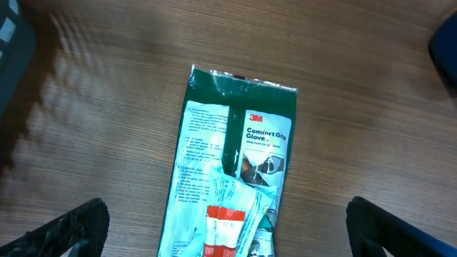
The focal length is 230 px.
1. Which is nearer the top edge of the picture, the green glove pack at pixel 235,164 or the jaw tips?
the green glove pack at pixel 235,164
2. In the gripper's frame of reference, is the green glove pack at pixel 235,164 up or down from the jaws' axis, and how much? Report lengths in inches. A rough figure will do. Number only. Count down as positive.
3
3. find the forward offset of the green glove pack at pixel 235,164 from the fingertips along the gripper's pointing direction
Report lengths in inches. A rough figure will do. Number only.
6
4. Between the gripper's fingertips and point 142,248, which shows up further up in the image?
the gripper's fingertips
